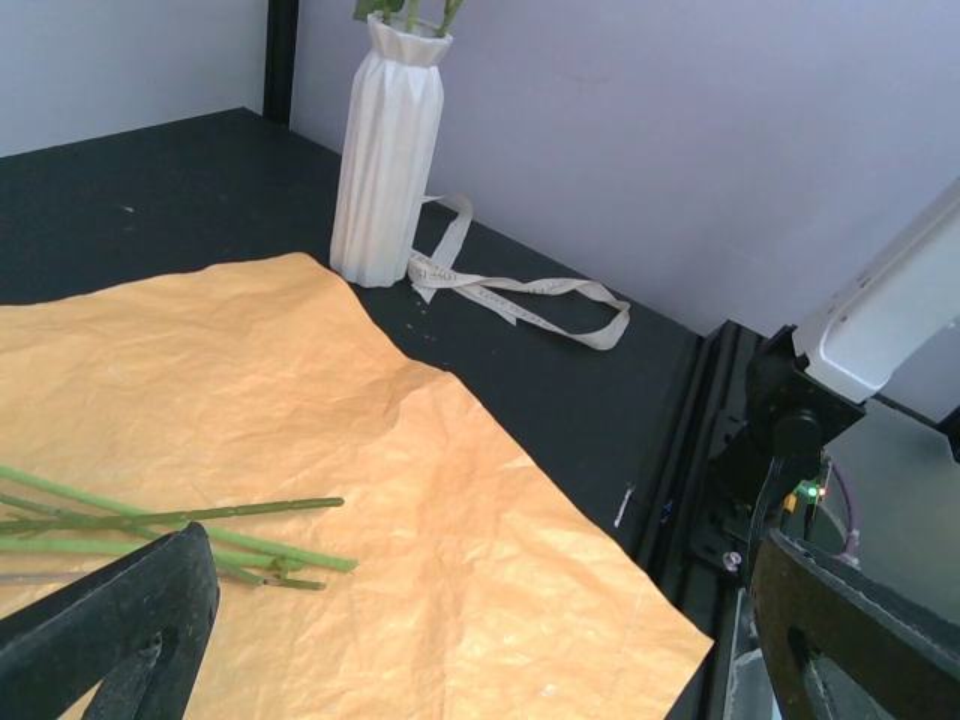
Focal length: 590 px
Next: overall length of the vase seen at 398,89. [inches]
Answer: I'd say 9.3 in.
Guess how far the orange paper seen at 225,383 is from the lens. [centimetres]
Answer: It's about 45.2 cm away.
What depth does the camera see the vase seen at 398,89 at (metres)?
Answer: Roughly 0.478 m.
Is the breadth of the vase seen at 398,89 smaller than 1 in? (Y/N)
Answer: N
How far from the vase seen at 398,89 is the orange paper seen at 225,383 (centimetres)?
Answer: Estimated: 27.3 cm.
